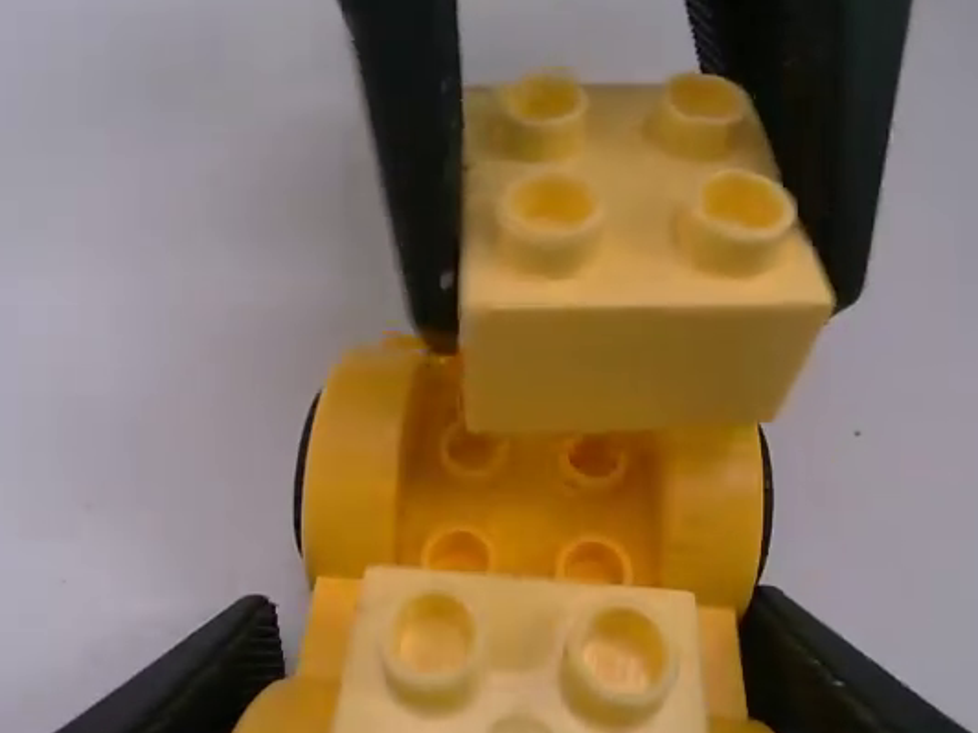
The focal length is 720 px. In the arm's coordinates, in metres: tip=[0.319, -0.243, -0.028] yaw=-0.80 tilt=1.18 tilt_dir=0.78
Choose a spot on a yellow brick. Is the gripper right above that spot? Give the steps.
Yellow brick: pixel (517, 732)
Going straight down, the gripper lands at: (508, 630)
Error right in the picture ≈ 0.002 m
Error up in the picture ≈ -0.020 m
Picture right, in the arm's axes = (cos(yaw), sin(yaw)) = (cos(-0.80), sin(-0.80)) = (0.697, -0.717)
Picture up, in the arm's axes = (-sin(yaw), cos(yaw)) = (0.717, 0.697)
Move = error right × picture right + error up × picture up = 0.002 × (0.697, -0.717) + (-0.020) × (0.717, 0.697) = (-0.013, -0.015) m
Target = tip + move = (0.319, -0.243) + (-0.013, -0.015) = (0.306, -0.258) m
Distance to move = √((-0.013)² + (-0.015)²) = 0.01985 m
Lined up (within 0.02 m)? 0.01985 < 0.02, so yes
